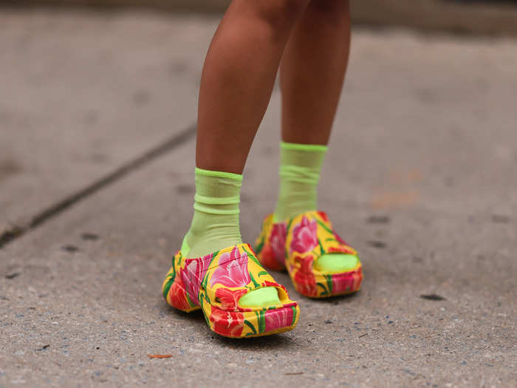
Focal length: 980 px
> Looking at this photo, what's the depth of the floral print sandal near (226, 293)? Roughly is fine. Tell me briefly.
Depth: 5 ft.
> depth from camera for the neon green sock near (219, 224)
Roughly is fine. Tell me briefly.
Roughly 5 ft from the viewpoint.
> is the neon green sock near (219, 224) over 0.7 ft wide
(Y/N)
N
